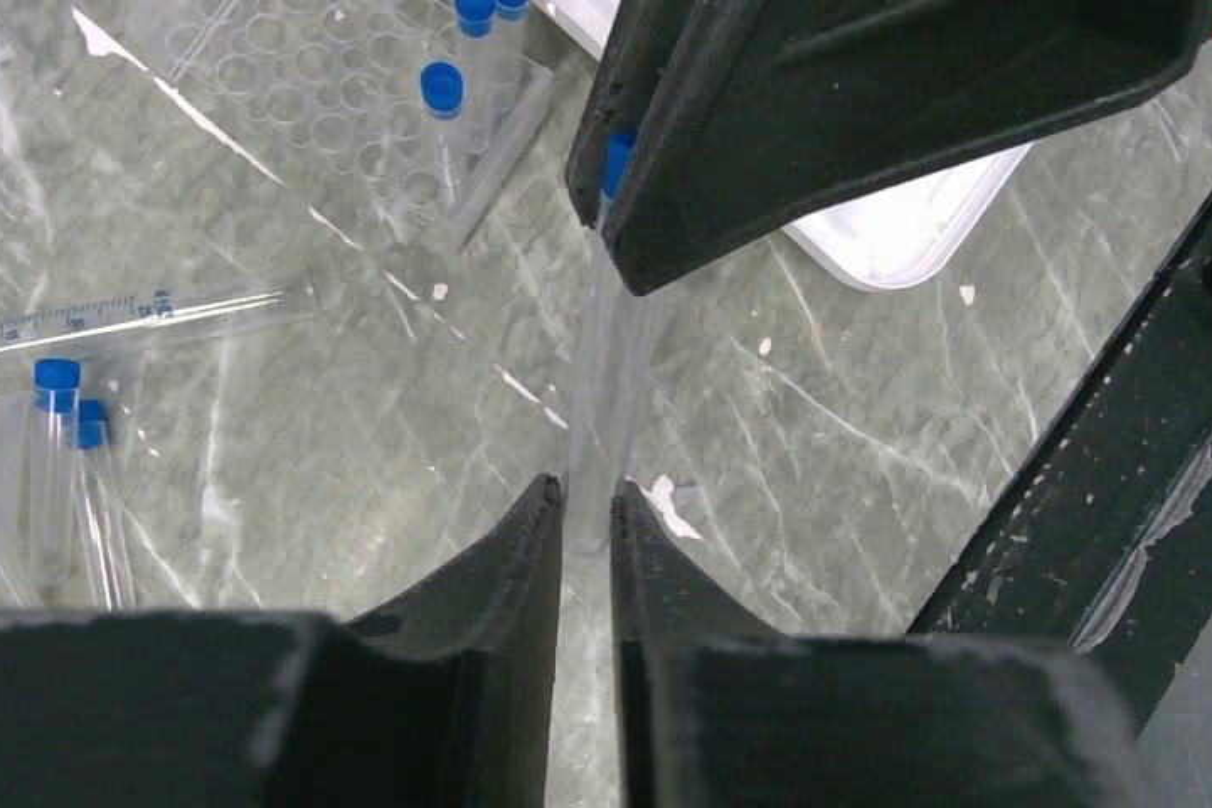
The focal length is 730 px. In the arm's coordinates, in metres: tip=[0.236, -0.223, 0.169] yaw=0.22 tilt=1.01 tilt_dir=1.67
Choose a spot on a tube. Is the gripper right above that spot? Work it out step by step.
Tube: at (54, 371)
Going straight down, the gripper lands at: (539, 493)
Error right in the image ≈ -0.168 m
Error up in the image ≈ 0.040 m
Image right, in the arm's axes = (cos(yaw), sin(yaw)) = (cos(0.22), sin(0.22)) = (0.976, 0.218)
Image up, in the arm's axes = (-sin(yaw), cos(yaw)) = (-0.218, 0.976)
Move = error right × image right + error up × image up = -0.168 × (0.976, 0.218) + 0.040 × (-0.218, 0.976) = (-0.173, 0.002) m
Goal = tip + move = (0.236, -0.223) + (-0.173, 0.002) = (0.063, -0.221) m
Distance to move = √((-0.173)² + 0.002²) = 0.173 m
Lined up (within 0.02 m)? 0.173 ≥ 0.02, so no
